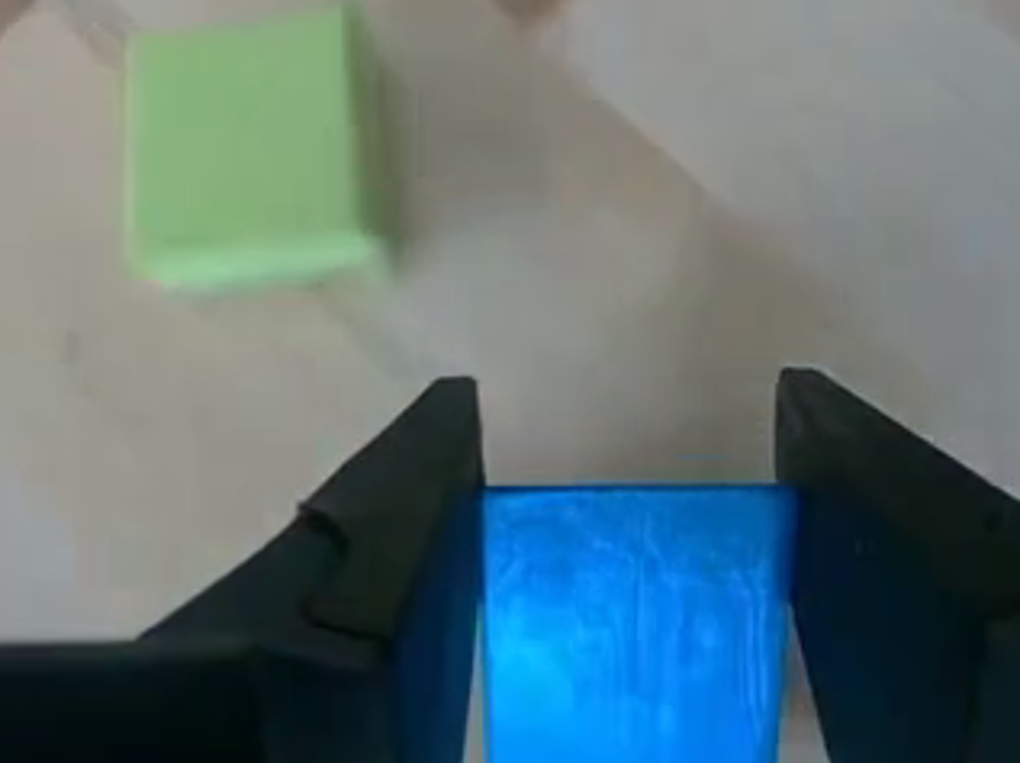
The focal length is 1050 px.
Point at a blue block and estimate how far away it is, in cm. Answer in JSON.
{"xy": [638, 574], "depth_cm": 9.4}
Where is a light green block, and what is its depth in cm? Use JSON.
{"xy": [252, 197], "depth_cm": 12.5}
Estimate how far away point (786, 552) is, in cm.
9.1
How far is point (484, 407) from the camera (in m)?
0.13
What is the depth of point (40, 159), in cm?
14.6
